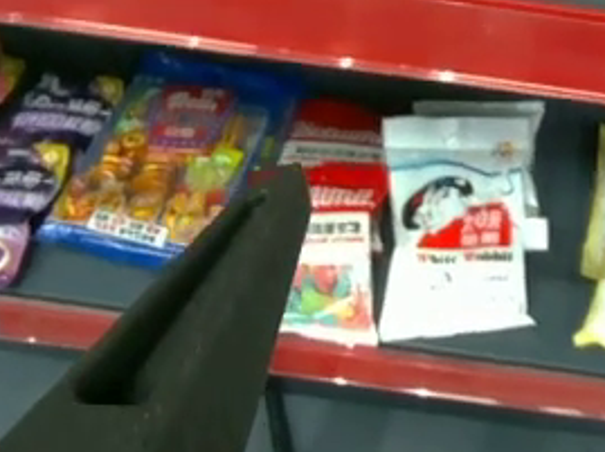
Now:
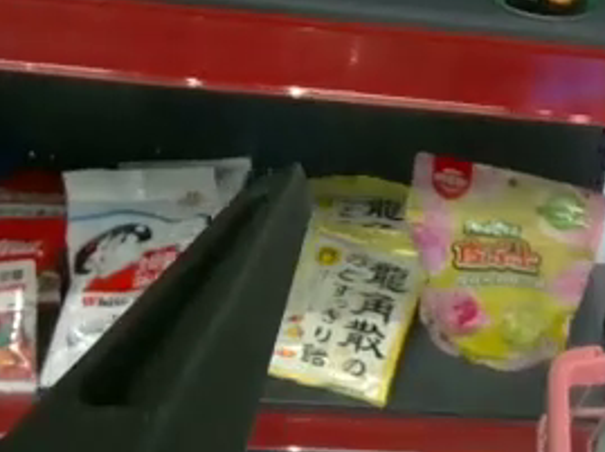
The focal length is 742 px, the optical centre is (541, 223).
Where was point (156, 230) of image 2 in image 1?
[476, 184]
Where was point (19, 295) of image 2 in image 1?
[357, 247]
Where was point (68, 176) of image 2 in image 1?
[388, 122]
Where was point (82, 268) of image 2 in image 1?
[411, 222]
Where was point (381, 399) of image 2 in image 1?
out of view
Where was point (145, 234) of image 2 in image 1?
[466, 189]
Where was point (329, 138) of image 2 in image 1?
out of view
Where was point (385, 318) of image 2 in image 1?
out of view
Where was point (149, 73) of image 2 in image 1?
out of view
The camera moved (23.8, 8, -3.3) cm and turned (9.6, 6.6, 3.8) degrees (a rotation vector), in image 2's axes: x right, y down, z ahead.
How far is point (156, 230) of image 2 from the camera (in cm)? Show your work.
Same point in image 1: (476, 184)
Lens distortion: small
Without the rotation = (476, 184) rotated by (-9.6, -6.6, -3.8) degrees = (389, 317)
Parallax in x = 389 − 156 = 233 px
Pixels from centre = 389 − 541 = -152 px
Depth = (focal length × move right − pixels from centre × move ahead) / parallax = (742 × 23.8 − (-152) × (-3.3)) / 233 = (17659.6 − 501.6) / 233 = 17158 / 233 = 73.6 cm
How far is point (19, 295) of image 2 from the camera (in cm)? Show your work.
Same point in image 1: (357, 247)
Lens distortion: too large to triangulate
Depth ≈ 67.5 cm
